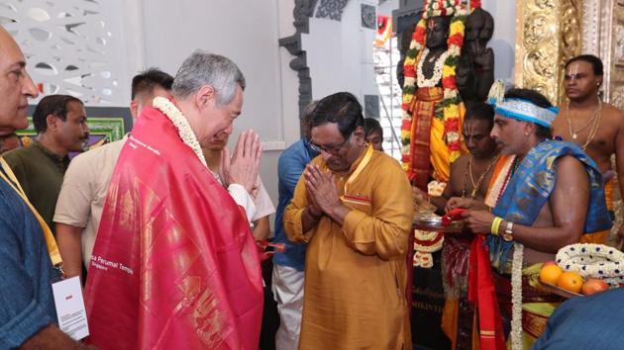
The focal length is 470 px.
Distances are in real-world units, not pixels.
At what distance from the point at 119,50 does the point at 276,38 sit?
2030 millimetres

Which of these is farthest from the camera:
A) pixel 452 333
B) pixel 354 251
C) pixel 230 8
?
pixel 230 8

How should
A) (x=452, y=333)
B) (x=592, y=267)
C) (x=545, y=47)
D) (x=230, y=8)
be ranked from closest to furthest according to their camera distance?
(x=592, y=267), (x=452, y=333), (x=545, y=47), (x=230, y=8)

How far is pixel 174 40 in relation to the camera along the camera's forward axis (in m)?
5.03

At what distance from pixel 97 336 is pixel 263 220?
1.41 meters

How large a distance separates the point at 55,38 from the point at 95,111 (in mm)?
711

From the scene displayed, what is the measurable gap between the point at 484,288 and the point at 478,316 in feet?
0.81

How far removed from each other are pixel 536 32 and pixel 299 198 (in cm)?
280

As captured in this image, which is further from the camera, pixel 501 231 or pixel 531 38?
pixel 531 38

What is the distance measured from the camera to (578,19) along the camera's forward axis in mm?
3914

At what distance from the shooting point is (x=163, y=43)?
16.2 feet

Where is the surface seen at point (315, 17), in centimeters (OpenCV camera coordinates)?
(4, -191, 570)

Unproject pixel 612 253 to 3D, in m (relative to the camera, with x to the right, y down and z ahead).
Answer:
(1.10, 0.29, 1.71)

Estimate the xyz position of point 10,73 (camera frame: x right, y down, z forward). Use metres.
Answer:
(-0.73, -0.25, 1.14)

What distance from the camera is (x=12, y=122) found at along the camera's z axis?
3.79ft

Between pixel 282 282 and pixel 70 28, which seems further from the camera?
pixel 70 28

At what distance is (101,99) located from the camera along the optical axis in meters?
4.52

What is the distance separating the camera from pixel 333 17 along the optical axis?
5871 millimetres

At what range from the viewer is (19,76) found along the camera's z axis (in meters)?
1.17

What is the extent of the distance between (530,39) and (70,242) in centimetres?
376

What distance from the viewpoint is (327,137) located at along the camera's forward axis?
83.6 inches

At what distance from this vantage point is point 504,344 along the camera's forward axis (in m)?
2.40

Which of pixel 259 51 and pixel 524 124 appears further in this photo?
pixel 259 51
